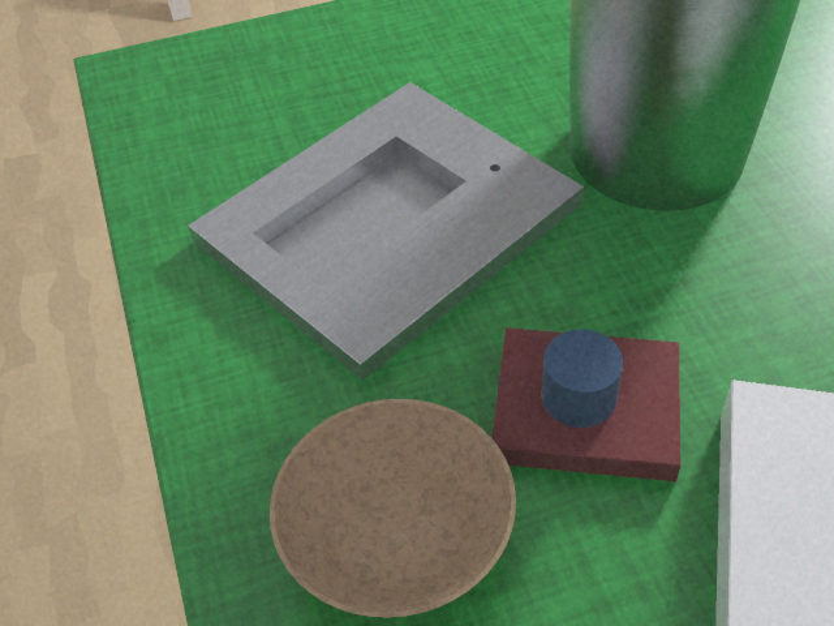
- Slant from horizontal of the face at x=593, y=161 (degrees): 86°
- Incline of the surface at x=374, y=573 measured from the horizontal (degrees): 0°
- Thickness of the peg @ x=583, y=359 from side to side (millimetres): 31 mm
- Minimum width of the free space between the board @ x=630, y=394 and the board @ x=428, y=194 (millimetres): 32 mm
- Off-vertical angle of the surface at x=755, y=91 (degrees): 3°
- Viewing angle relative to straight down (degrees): 40°
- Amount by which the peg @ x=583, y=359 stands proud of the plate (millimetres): 25 mm
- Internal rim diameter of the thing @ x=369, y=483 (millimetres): 86 mm
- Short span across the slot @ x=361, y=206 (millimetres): 50 mm
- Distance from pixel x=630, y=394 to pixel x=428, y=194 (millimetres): 158 mm
